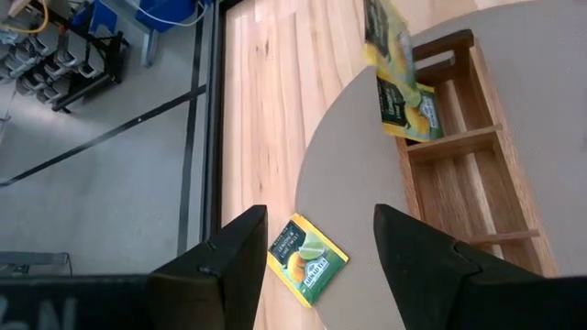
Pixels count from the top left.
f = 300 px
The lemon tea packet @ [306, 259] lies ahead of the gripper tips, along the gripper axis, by 156mm.
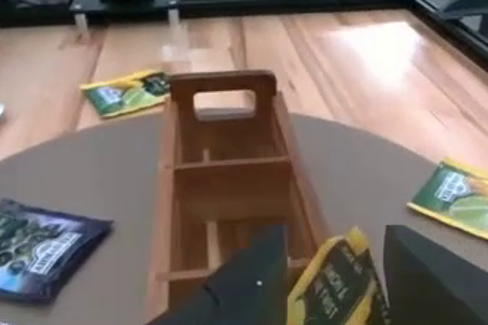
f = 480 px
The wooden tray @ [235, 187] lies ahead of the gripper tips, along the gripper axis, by 150mm.
